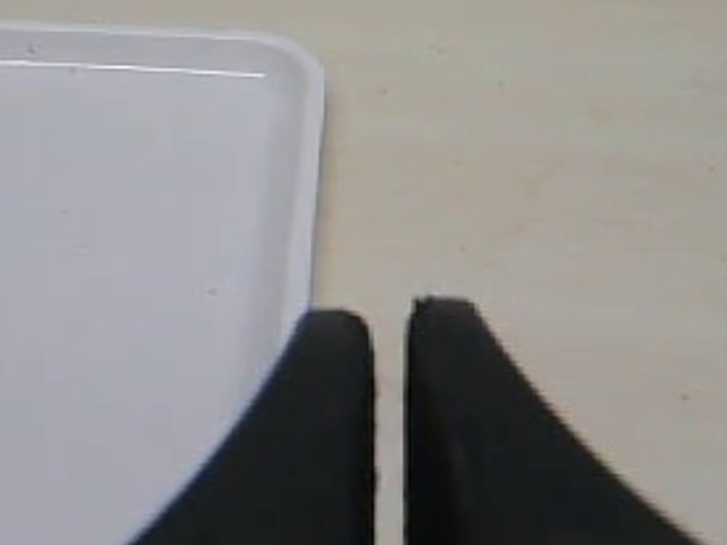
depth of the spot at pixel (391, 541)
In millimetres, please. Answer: Close to 358 millimetres.
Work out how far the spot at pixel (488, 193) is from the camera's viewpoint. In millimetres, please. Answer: It's 466 millimetres away.
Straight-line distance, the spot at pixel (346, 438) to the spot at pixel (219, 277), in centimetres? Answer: Roughly 33.6 centimetres in a straight line.
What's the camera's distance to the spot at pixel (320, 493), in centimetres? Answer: It's about 8.4 centimetres away.
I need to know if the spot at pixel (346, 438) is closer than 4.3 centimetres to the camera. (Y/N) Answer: N
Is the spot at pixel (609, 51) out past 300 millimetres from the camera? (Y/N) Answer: Y
